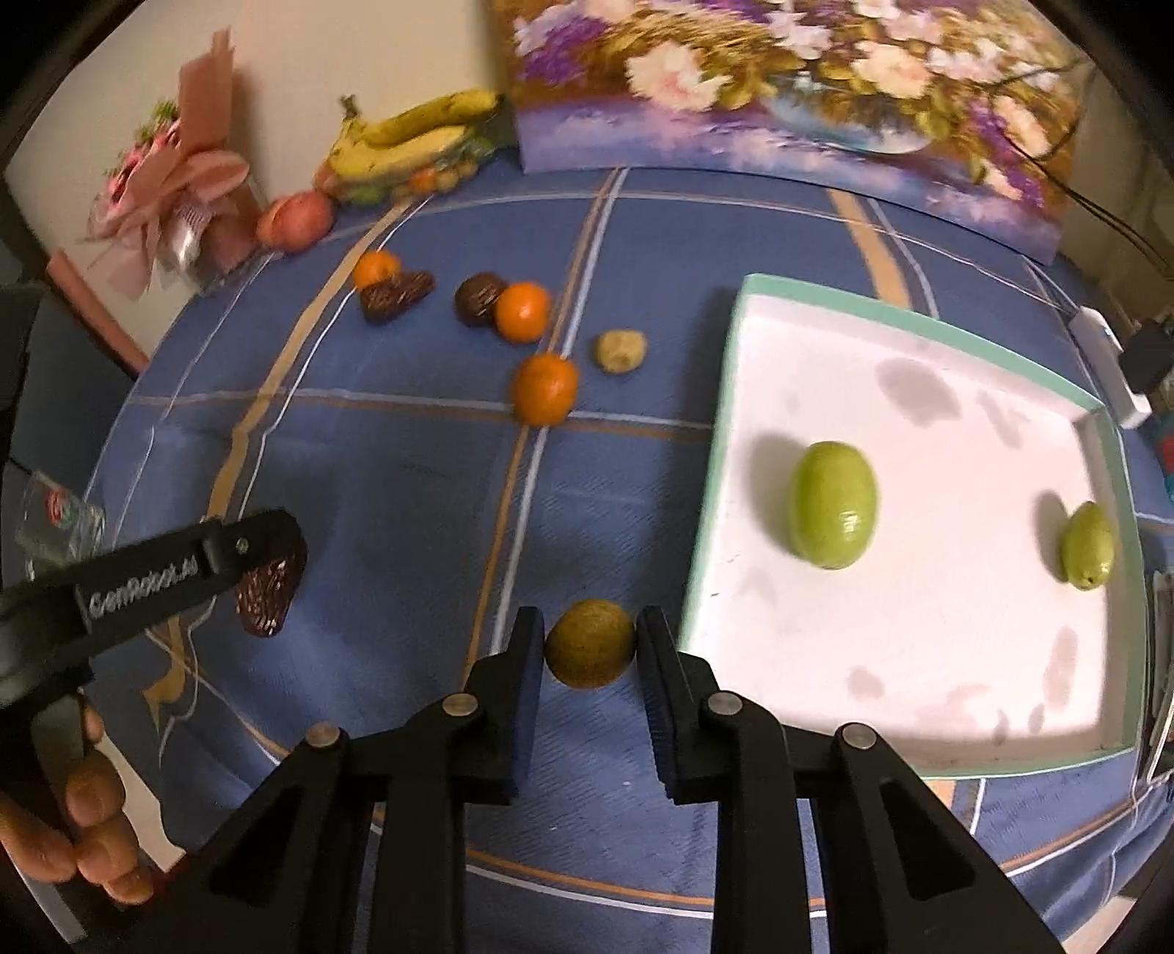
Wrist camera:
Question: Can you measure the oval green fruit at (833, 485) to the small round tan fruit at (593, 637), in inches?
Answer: Just about 4 in.

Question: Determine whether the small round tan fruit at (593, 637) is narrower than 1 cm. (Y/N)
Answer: N

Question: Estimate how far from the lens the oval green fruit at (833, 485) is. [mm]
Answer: About 148 mm.

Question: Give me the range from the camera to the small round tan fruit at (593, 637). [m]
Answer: About 0.11 m.

